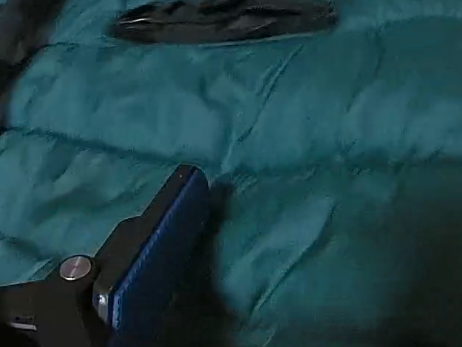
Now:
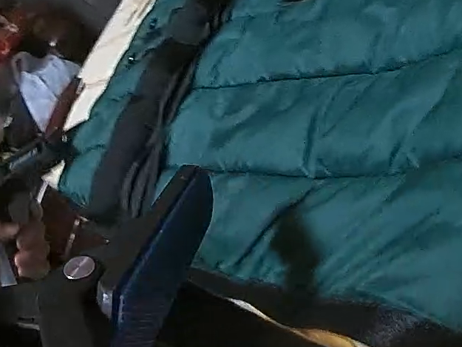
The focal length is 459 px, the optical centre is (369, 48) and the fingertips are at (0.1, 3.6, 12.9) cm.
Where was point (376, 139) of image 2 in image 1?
[233, 283]
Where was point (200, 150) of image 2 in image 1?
[14, 216]
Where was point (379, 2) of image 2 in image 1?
[229, 77]
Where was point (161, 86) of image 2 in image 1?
out of view
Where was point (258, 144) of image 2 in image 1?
[82, 241]
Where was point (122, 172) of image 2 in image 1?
out of view
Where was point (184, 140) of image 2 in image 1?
out of view
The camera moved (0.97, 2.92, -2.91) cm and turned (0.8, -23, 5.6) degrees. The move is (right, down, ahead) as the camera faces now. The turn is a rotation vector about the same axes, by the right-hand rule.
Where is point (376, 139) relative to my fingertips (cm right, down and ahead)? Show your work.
Match in image 1: (233, 283)
Lens distortion: too large to triangulate
Depth by eye ≈ 13.0 cm
Right of the camera = (x − centre x) × depth / focal length = (376 − 369) × 13.0 / 459 = 0.2 cm
Down from the camera = (y − centre y) × depth / focal length = (139 − 48) × 13.0 / 459 = 2.6 cm
Offset = (right, down, depth) − fingertips = (0.2, 2.6, 13.0) − (0.1, 3.6, 12.9) = (0.1, -1.0, 0.1) cm
Would the fingertips close on that exact spot? yes
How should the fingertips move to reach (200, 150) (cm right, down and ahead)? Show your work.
Match in image 1: (14, 216)
Lens distortion: too large to triangulate
Depth by eye ≈ 19.8 cm
Right of the camera ≈ -7.8 cm
Down from the camera ≈ 4.7 cm
Offset = (right, down, depth) − fingertips = (-7.8, 4.7, 19.8) − (0.1, 3.6, 12.9) = (-7.9, 1.1, 6.9) cm
Would the fingertips close on that exact spot? no
